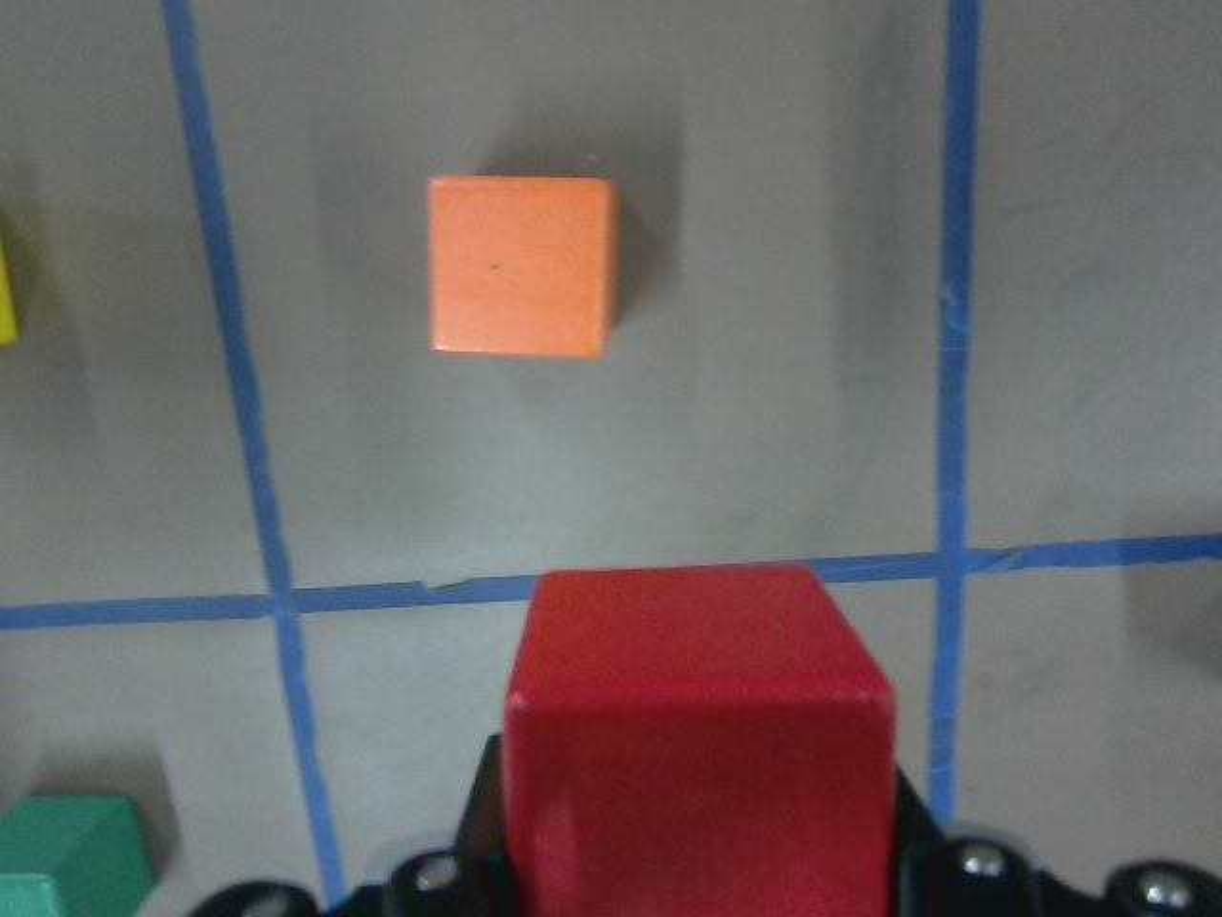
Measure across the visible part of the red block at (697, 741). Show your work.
Actual size ≈ 5.2 cm
Edges: (505, 741), (892, 741)
Size in pixels = 892 - 505 = 387 px
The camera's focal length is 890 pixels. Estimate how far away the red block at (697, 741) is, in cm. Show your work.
Depth = focal length * actual size / size in pixels = 890 * 5.2 / 387 = 12.0 cm
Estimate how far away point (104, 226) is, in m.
0.299
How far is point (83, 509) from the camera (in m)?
0.328
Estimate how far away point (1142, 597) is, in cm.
31.3
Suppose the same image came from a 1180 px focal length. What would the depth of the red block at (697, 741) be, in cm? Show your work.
Depth = focal length * actual size / size in pixels = 1180 * 5.2 / 387 = 15.9 cm
